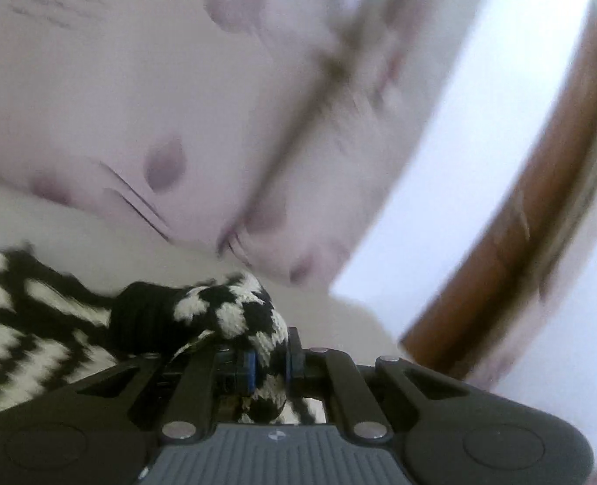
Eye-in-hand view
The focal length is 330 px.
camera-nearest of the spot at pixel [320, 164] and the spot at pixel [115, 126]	The spot at pixel [115, 126].
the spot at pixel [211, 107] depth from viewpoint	372 millimeters.
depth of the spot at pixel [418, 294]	813 millimeters.
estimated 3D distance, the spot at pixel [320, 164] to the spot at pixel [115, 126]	272 millimeters.
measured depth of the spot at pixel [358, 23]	375 millimeters.
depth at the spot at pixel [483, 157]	661 millimeters.
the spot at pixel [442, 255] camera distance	769 millimeters.
